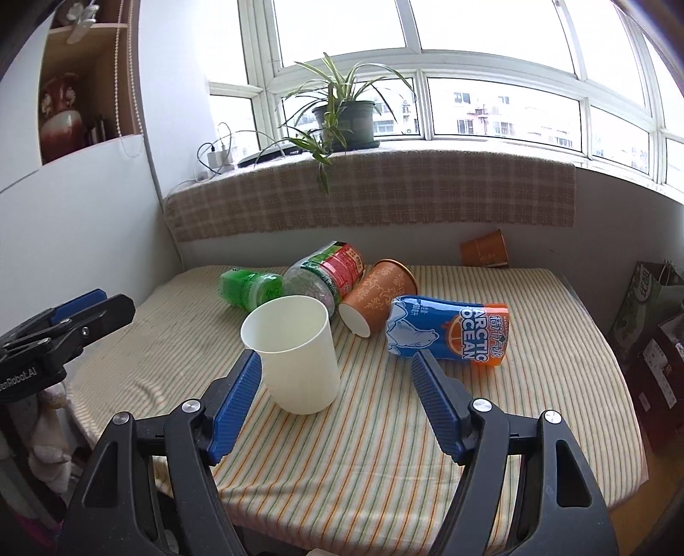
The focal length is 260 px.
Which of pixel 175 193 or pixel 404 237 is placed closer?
pixel 404 237

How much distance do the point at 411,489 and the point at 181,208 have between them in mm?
684

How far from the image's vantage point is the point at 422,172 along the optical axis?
0.394m

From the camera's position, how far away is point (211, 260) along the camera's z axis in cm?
61.0

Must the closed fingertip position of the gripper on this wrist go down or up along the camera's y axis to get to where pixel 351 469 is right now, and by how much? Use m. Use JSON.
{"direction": "down", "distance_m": 0.114}

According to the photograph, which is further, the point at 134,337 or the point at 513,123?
the point at 513,123

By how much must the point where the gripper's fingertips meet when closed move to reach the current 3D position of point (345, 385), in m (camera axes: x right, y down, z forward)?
(0.008, 0.066, 0.125)

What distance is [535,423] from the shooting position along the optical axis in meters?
0.061

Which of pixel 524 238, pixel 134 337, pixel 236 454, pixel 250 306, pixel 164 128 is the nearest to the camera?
pixel 236 454

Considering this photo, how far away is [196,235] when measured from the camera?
580 millimetres

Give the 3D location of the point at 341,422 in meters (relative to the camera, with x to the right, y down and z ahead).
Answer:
(0.004, 0.126, 0.218)

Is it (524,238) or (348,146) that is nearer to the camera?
(524,238)

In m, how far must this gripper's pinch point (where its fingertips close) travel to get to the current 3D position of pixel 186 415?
0.080

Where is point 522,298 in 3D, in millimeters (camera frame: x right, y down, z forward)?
(273, 20, 318)

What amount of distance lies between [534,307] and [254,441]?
38.5cm

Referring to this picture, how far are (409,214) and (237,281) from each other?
306 millimetres

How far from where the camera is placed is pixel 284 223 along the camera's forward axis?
511 mm

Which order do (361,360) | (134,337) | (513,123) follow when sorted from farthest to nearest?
(513,123), (134,337), (361,360)

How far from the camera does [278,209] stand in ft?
1.628

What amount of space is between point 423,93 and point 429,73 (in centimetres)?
10.4

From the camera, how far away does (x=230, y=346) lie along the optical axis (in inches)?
12.86

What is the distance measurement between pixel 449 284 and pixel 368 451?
0.278 metres

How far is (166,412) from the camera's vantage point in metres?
0.234

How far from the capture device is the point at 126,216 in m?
0.456

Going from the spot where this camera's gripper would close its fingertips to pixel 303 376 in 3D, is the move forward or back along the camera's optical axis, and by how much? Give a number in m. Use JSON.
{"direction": "forward", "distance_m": 0.071}

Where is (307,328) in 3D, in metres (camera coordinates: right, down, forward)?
(-0.027, 0.040, 0.239)

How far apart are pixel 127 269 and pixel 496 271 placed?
76.3 centimetres
